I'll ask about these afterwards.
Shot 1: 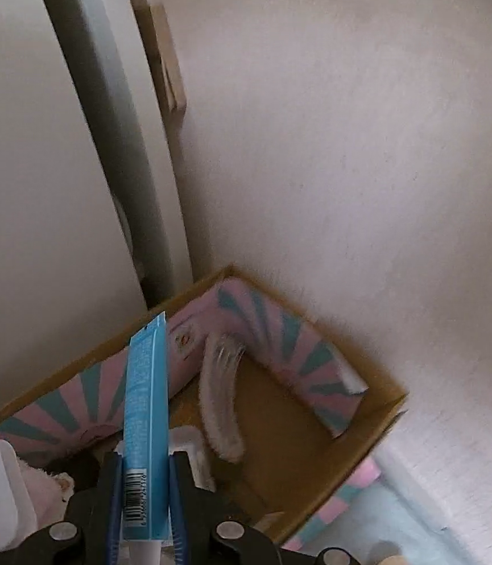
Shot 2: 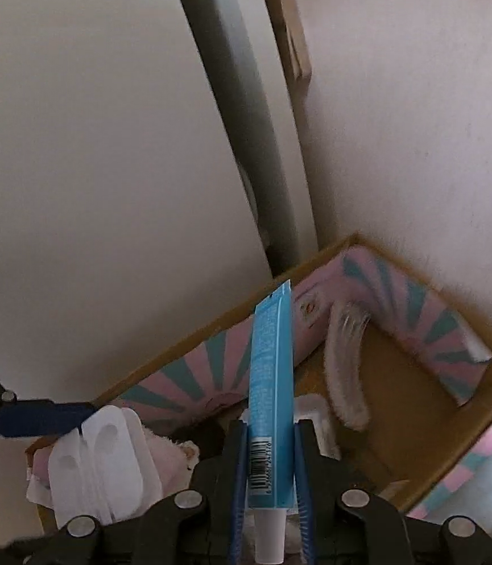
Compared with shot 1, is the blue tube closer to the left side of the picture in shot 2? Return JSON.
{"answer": "no"}
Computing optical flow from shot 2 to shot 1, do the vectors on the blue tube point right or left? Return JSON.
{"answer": "left"}
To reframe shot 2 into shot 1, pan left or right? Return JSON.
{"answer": "right"}
